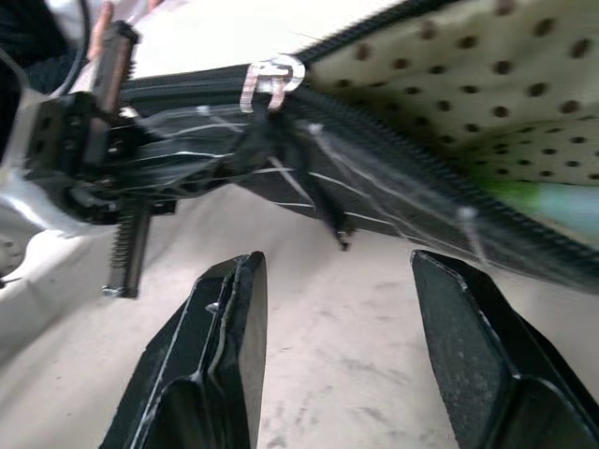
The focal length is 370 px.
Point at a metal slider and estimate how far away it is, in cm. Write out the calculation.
Pixel: (275, 77)
Opposite edges: (272, 59), (272, 110)
Apparent span = 110 - 59 = 51 px
True span ~ 1.2 cm
Depth = focal length * true span / apparent span = 370 * 1.2 / 51 = 8.7 cm
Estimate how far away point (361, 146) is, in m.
0.076
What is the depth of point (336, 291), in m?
0.178
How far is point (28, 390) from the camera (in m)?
0.231
